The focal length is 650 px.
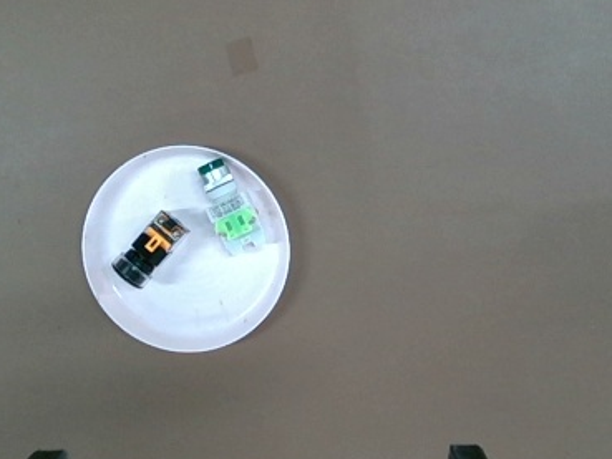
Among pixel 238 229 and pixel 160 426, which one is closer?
pixel 238 229

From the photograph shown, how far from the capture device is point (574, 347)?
1.918ft

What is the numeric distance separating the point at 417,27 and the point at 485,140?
0.12 meters

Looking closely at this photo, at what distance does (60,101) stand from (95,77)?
0.04 meters

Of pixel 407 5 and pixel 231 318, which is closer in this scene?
pixel 407 5

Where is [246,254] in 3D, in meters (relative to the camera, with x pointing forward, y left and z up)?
(0.581, 0.054, -0.022)

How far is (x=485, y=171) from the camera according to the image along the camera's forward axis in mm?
568

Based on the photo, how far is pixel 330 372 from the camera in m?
0.60

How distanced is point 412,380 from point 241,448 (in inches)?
6.82

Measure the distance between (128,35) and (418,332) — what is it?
1.222 feet

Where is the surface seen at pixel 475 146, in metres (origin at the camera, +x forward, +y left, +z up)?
(0.566, -0.149, 0.073)

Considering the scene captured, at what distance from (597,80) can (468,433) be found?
33.8 cm

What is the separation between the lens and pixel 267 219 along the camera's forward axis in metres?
0.57

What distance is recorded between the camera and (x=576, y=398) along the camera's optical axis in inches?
23.25

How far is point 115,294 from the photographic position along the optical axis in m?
0.59

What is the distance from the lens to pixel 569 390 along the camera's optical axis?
1.935 ft

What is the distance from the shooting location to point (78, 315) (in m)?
0.60

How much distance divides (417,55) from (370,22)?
0.163 feet

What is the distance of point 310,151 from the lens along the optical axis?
572mm

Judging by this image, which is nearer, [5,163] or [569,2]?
[569,2]

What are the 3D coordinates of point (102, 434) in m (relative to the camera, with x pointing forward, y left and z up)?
(0.612, 0.194, -0.196)
